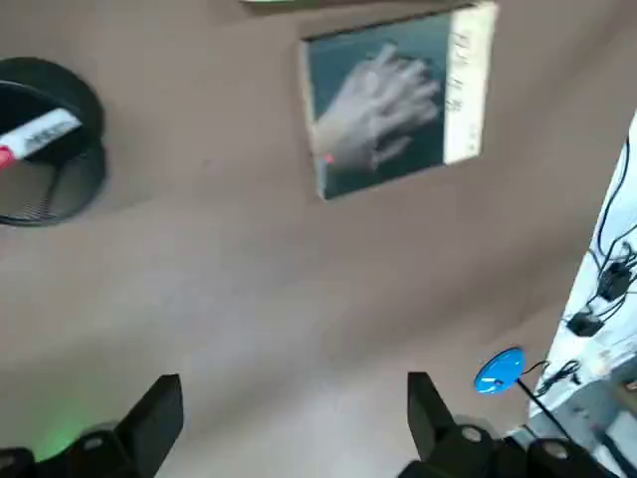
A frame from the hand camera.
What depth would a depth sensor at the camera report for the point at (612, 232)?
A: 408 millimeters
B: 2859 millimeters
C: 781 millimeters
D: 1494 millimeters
C
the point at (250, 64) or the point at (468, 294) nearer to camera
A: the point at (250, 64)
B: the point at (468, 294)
A
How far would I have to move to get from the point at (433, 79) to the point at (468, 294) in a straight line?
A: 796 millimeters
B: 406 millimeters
B
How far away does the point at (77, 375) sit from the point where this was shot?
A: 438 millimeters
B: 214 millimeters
A
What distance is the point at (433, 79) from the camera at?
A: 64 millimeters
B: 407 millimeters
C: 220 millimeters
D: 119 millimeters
B
